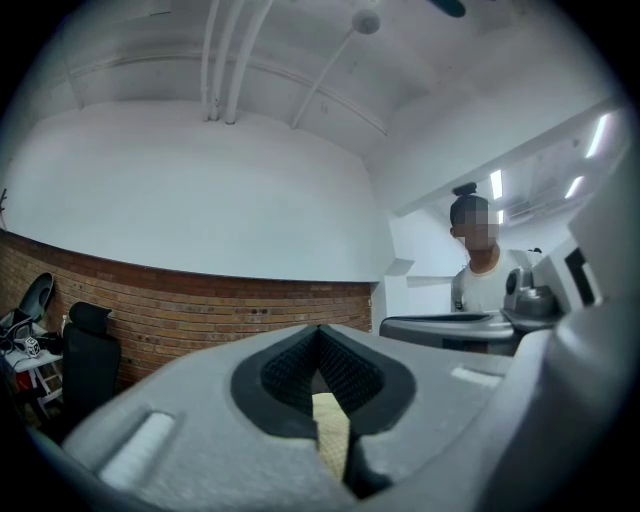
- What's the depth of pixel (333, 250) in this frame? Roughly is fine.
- 127 centimetres.
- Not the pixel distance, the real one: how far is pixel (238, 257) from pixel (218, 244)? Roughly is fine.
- 15 centimetres.
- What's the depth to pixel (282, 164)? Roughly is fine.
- 122 centimetres.
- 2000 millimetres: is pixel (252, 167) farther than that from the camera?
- No.
